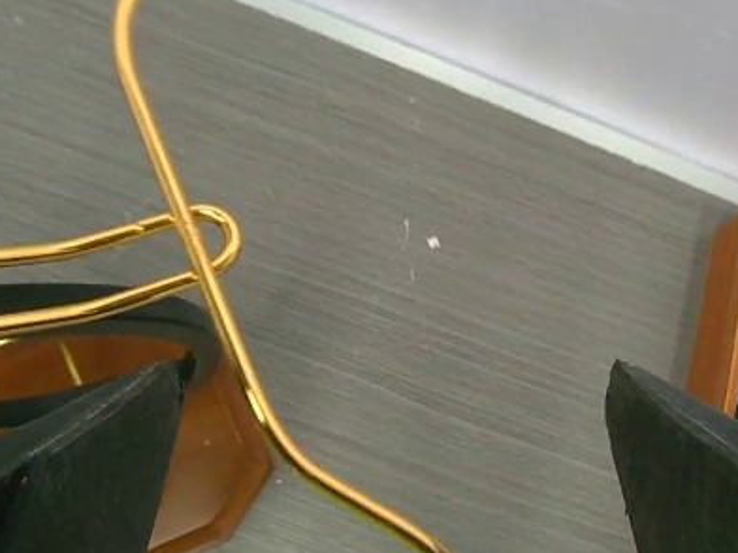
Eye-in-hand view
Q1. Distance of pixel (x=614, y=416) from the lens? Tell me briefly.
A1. Estimated at 14.2 centimetres.

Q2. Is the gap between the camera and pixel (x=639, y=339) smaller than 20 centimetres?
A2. no

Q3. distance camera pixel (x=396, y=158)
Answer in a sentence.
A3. The depth is 45.6 centimetres.

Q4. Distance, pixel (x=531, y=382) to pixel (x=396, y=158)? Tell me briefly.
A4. Roughly 15.8 centimetres in a straight line.

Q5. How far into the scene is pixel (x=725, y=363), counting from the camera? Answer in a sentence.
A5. I'd estimate 39.2 centimetres.

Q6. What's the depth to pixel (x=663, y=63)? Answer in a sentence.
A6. It's roughly 43.0 centimetres from the lens.

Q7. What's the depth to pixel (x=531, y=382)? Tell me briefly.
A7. About 42.1 centimetres from the camera.

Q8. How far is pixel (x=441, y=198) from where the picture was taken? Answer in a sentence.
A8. The camera is 45.1 centimetres from pixel (x=441, y=198).

